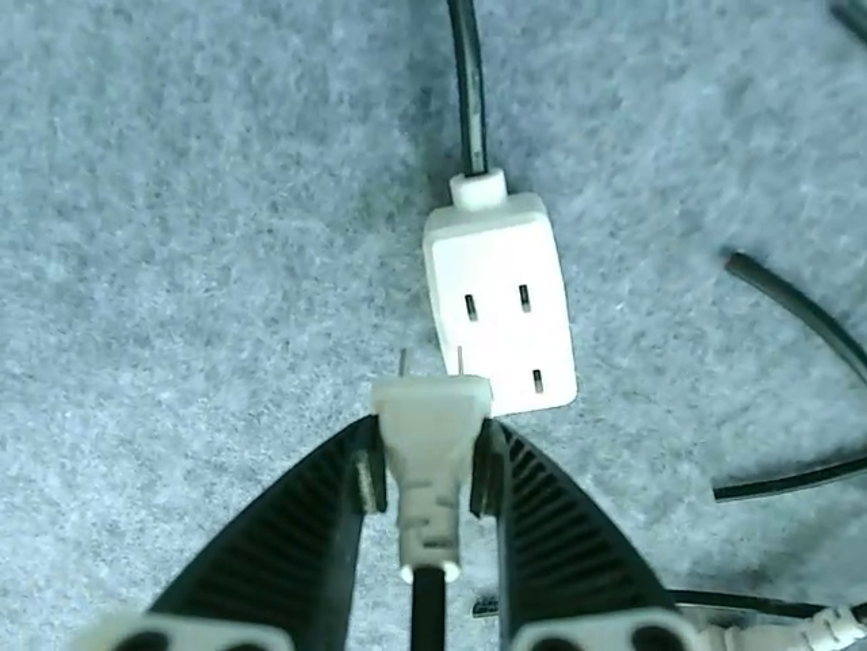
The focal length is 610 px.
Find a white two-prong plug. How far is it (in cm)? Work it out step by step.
Location: (430, 408)
Edges: (431, 377), (431, 566)
Size in the image = 566 - 377 = 189 px
Physical size ≈ 3.6 cm
Distance from the camera = focal length × physical size / size in the image = 610 × 3.6 / 189 = 11.6 cm
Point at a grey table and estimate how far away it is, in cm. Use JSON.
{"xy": [161, 204], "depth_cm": 15.5}
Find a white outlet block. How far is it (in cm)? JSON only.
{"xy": [500, 319], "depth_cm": 13.8}
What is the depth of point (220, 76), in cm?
13.9
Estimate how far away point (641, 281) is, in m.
0.149
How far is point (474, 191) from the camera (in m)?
0.134
